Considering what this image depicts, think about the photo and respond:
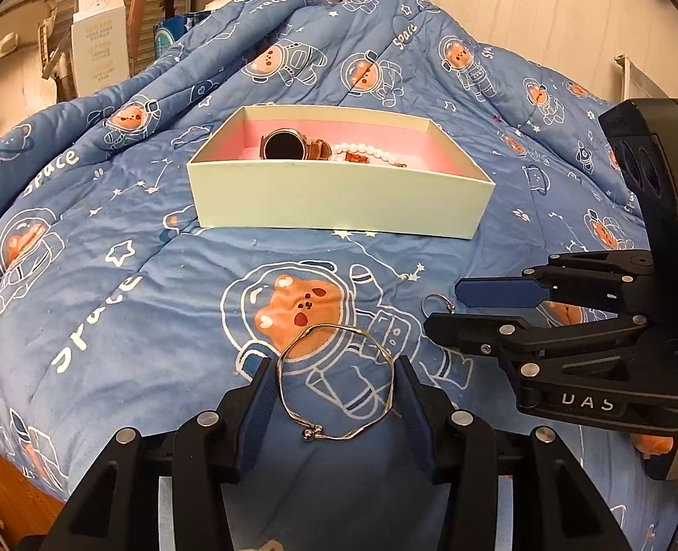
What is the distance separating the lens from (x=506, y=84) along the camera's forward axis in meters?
0.396

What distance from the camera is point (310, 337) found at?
0.132 m

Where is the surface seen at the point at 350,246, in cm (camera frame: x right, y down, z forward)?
(0.7, -1.8, 18.1)

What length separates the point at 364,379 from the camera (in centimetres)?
11.9

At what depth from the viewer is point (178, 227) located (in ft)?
0.582

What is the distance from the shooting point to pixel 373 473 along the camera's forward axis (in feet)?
0.289

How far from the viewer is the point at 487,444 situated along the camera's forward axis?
60mm

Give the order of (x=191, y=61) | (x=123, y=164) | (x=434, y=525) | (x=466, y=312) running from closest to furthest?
(x=434, y=525) < (x=466, y=312) < (x=123, y=164) < (x=191, y=61)

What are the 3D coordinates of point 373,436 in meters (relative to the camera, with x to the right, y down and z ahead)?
(0.013, 0.061, 0.099)

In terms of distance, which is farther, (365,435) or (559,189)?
(559,189)

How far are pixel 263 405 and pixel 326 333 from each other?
51 mm

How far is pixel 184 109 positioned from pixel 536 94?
24.05 inches

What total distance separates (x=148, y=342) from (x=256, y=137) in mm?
238

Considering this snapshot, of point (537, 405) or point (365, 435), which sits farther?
point (365, 435)

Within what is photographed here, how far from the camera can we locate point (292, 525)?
0.234ft

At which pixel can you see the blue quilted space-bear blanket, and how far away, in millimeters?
(146, 310), 127 millimeters

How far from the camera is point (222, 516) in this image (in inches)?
1.73

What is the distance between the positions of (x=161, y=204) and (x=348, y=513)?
0.227 meters
